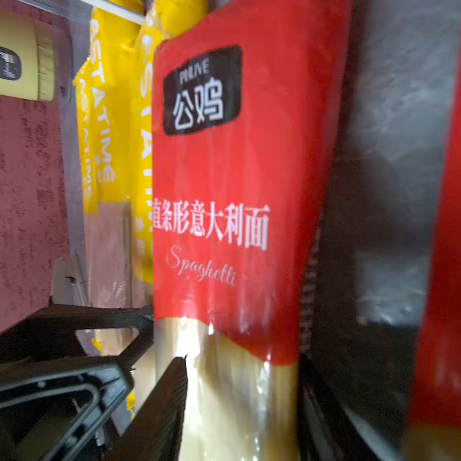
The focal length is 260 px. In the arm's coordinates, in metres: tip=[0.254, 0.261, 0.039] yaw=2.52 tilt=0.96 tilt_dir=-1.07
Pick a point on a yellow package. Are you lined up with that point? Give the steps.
Yellow package: pixel (171, 16)
Spot straight below the gripper: (236, 373)
Offset right in the picture ≈ -0.052 m
Offset up in the picture ≈ 0.140 m
Picture right, in the arm's axes = (cos(yaw), sin(yaw)) = (cos(2.52), sin(2.52)) = (-0.813, 0.582)
Picture up, in the arm's axes = (-sin(yaw), cos(yaw)) = (-0.582, -0.813)
Move = offset right * picture right + offset up * picture up = -0.052 * (-0.813, 0.582) + 0.140 * (-0.582, -0.813) = (-0.039, -0.144) m
New position = tip + move = (0.254, 0.261) + (-0.039, -0.144) = (0.215, 0.117) m
Distance to move = sqrt((-0.039)^2 + (-0.144)^2) = 0.149 m
Lined up (within 0.02 m)? 0.149 >= 0.02, so no
